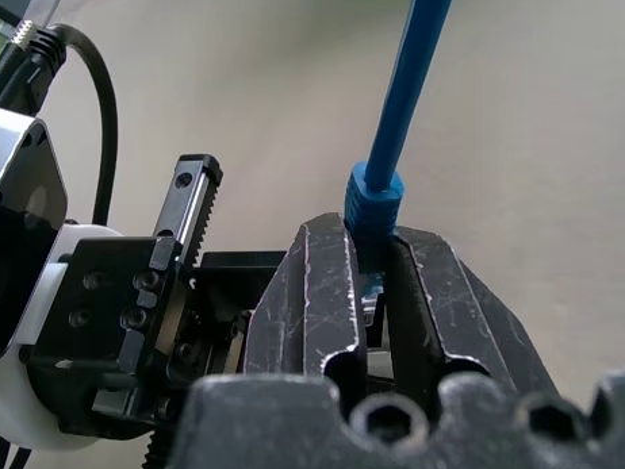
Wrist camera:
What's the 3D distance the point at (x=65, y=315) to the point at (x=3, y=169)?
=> approximately 44 millimeters
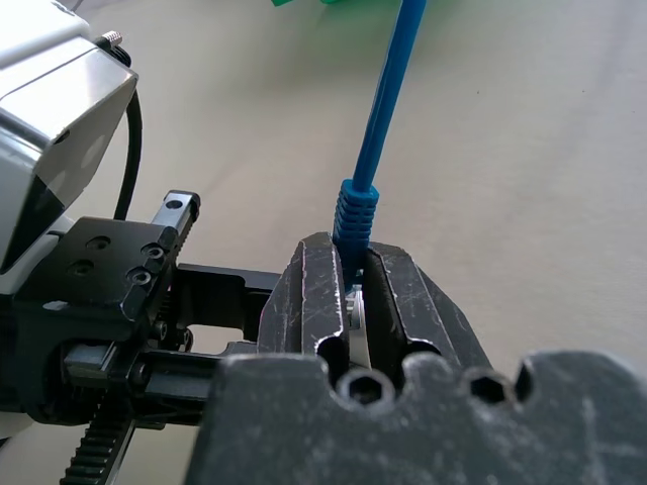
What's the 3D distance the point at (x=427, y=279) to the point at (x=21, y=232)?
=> approximately 76 millimeters
